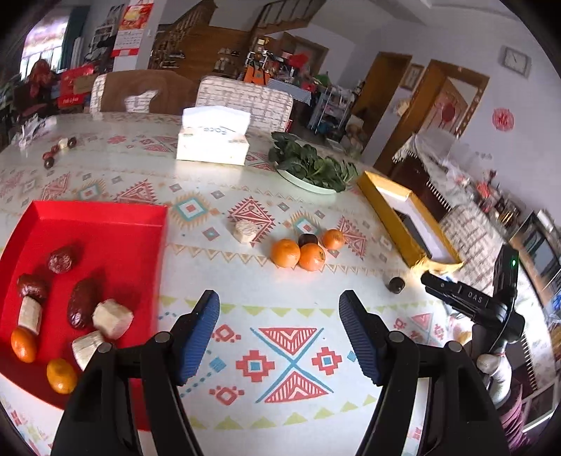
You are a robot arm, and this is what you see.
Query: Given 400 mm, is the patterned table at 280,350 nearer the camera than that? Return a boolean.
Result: true
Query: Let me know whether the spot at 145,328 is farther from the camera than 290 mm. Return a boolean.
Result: false
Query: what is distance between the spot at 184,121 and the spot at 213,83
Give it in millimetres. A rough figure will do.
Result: 517 mm
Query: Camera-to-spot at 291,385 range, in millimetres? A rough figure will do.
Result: 171 mm
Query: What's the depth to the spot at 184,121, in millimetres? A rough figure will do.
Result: 336 mm
